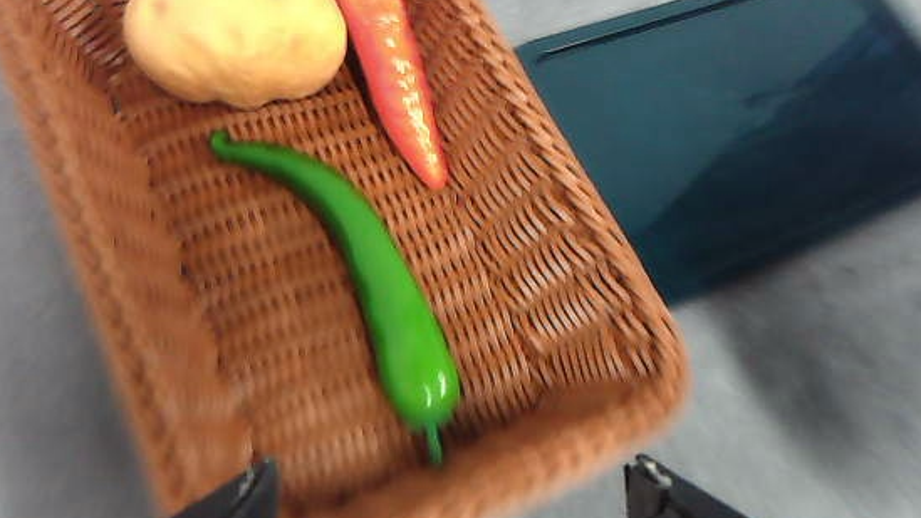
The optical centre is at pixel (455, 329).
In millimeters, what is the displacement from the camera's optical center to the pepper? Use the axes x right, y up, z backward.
-28, 18, -307

